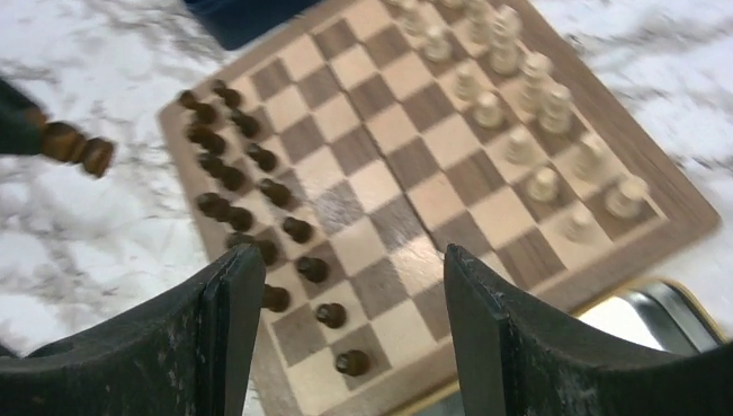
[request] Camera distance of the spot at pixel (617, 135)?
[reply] Roughly 29.5 cm.
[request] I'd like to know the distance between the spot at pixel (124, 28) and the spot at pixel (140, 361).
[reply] Estimated: 49.7 cm.
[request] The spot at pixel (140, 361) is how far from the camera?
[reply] Around 7.2 cm.
